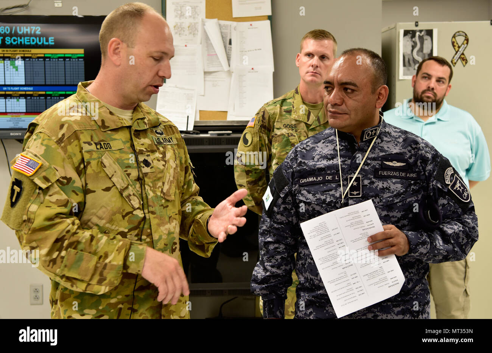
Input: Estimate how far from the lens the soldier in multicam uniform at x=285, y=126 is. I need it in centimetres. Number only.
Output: 246.3
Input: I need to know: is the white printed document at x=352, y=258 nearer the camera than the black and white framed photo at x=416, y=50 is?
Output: yes
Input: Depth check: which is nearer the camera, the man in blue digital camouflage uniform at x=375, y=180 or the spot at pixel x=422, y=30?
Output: man in blue digital camouflage uniform at x=375, y=180
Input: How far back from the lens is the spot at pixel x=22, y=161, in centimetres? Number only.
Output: 160.6
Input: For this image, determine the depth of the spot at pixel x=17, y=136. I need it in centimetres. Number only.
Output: 288.0
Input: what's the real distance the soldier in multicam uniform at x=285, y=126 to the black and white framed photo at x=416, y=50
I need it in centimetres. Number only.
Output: 91.9
